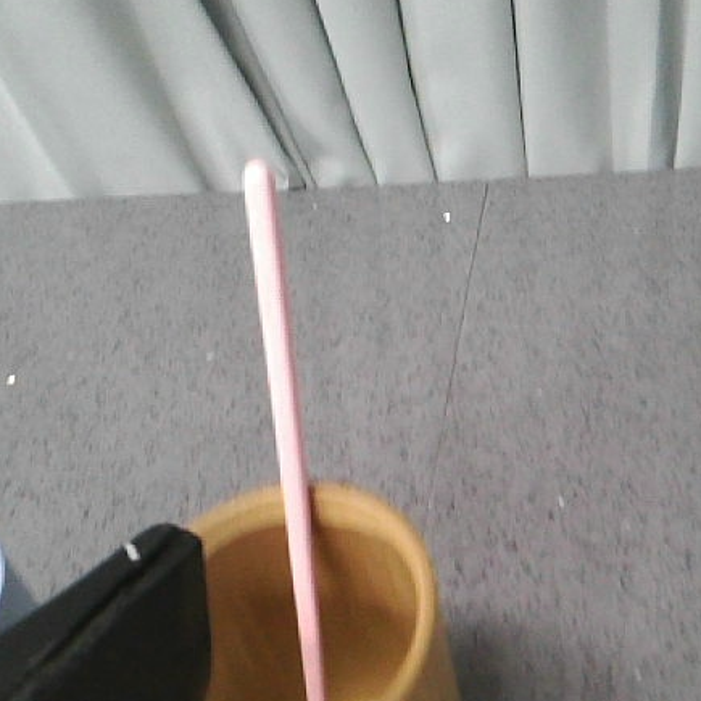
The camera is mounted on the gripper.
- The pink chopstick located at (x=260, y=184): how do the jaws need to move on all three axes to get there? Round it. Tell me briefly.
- 2 inches to the left, 2 inches up and 4 inches forward.
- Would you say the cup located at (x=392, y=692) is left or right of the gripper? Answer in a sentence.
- Pretty sure it's left.
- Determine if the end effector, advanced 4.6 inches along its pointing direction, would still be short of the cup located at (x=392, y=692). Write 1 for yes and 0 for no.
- 0
